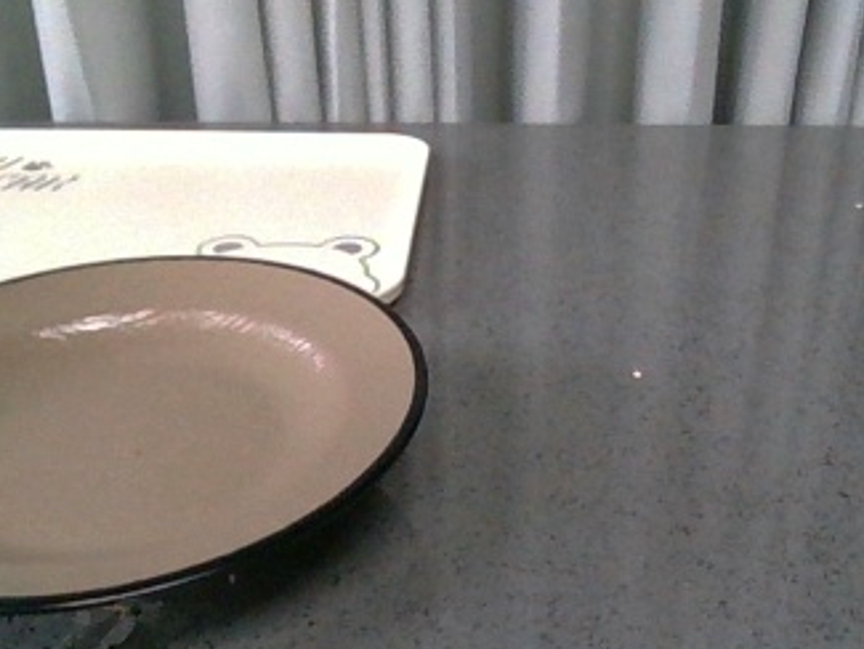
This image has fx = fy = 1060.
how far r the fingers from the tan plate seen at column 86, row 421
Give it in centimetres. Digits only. 34.5
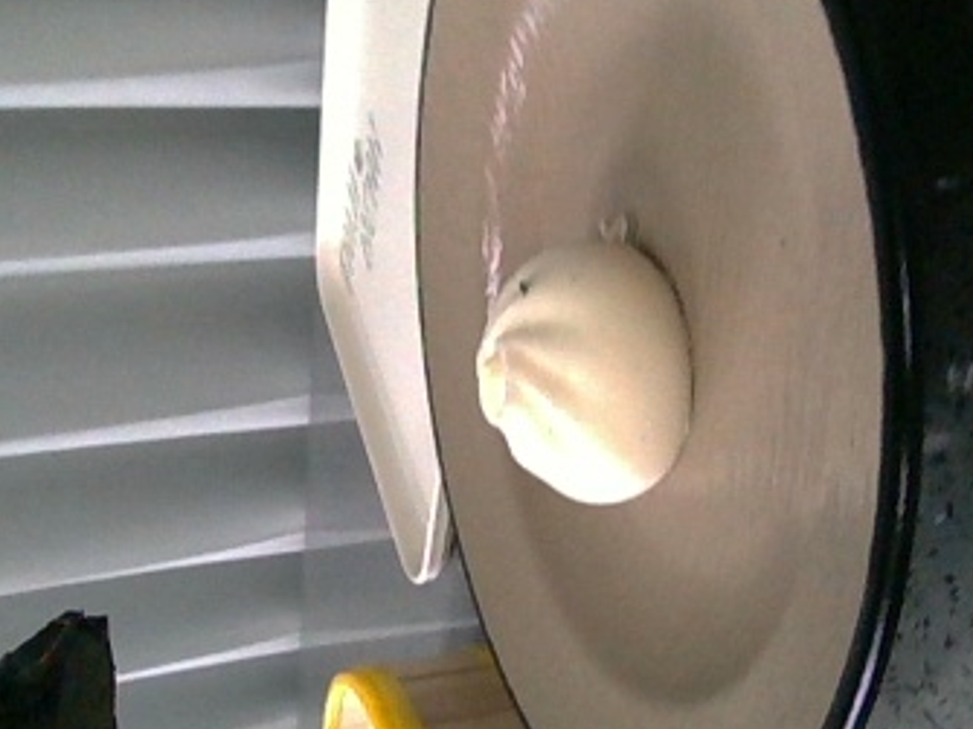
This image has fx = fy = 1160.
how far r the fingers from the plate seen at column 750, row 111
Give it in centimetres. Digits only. 14.1
